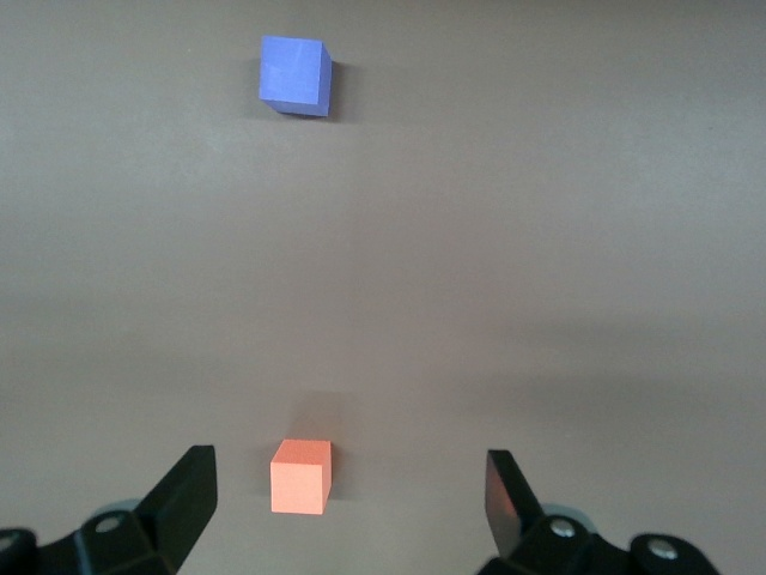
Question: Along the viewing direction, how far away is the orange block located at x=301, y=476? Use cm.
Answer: ~53.1 centimeters

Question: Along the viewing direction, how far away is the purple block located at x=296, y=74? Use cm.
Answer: ~45.2 centimeters

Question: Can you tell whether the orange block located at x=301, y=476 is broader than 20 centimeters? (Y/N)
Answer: N

